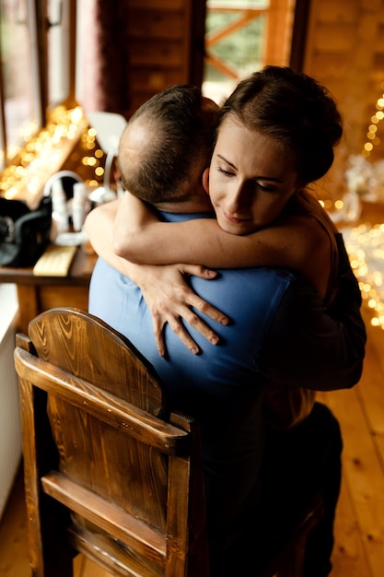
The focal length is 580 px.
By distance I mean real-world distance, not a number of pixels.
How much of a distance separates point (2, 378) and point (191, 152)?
0.96 meters

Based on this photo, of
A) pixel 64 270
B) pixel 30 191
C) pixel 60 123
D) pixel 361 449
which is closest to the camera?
pixel 64 270

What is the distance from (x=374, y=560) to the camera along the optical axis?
5.50 ft

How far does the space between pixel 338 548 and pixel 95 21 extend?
2.94m

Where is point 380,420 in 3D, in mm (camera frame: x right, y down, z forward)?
(736, 515, 2256)

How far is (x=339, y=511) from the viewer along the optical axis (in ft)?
6.04

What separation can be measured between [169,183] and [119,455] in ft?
1.41

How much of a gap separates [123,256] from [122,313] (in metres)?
0.10

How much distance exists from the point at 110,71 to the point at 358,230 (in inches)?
80.2

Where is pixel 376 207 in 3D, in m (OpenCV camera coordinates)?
(1.47, -0.64, 4.62)

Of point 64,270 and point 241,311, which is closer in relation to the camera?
point 241,311

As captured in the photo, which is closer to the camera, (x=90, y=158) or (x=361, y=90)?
(x=90, y=158)

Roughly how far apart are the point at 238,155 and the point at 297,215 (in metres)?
0.17

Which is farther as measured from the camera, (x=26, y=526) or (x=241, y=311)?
(x=26, y=526)

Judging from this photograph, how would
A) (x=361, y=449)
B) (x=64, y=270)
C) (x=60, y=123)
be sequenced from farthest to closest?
1. (x=60, y=123)
2. (x=361, y=449)
3. (x=64, y=270)

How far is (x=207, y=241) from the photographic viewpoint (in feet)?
2.92

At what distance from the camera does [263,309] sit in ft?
2.72

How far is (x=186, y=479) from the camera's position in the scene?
0.79 meters

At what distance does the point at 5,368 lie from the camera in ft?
5.27

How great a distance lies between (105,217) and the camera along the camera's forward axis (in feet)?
3.82

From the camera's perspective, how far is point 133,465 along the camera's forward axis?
877 millimetres

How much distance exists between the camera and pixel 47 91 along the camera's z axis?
3305 millimetres

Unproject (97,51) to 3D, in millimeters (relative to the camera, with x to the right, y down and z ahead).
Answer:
(-544, -1360, 3318)
